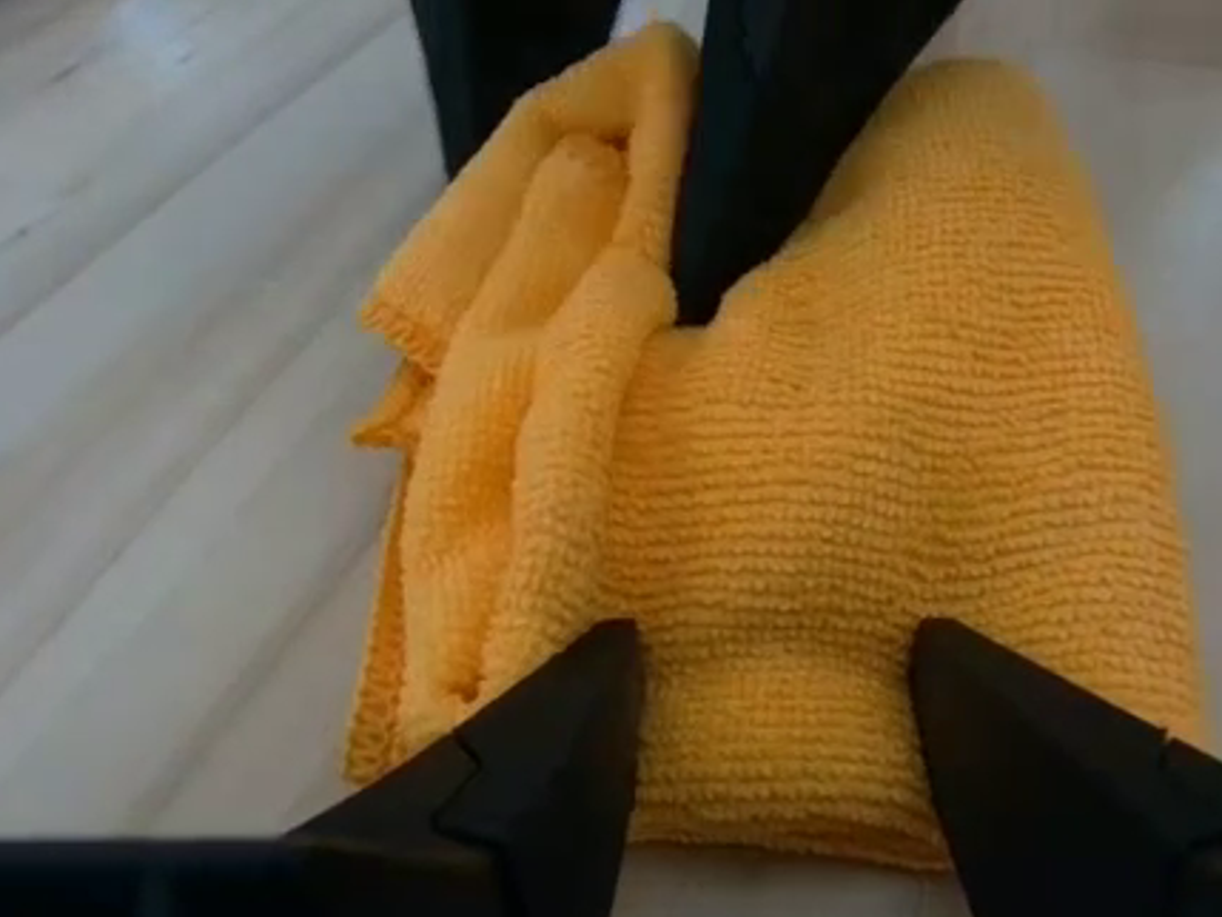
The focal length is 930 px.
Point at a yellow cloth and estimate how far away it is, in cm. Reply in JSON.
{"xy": [838, 465], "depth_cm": 10.5}
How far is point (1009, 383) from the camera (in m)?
0.11
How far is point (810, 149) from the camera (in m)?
0.12
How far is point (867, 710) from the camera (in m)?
0.10
